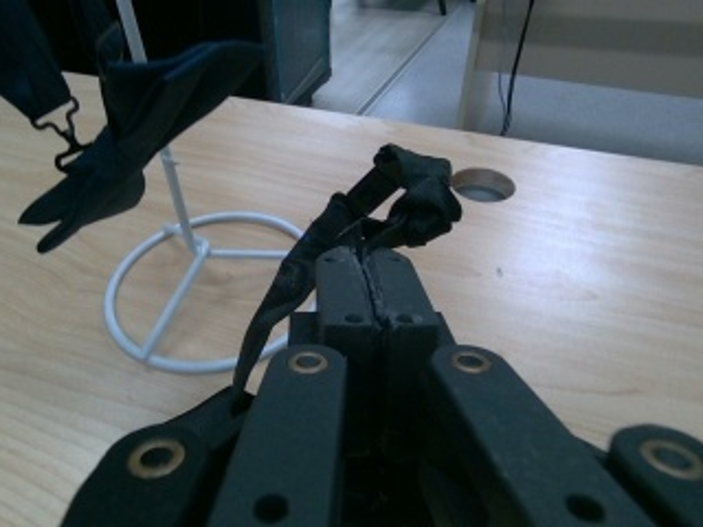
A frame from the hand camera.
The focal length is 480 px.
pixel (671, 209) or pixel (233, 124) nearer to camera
Pixel (671, 209).
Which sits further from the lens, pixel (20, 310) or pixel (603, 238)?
Pixel (603, 238).
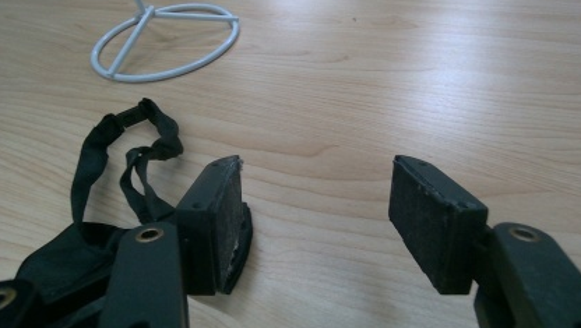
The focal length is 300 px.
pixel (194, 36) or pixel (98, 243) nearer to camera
Pixel (98, 243).
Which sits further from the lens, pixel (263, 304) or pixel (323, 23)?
Pixel (323, 23).
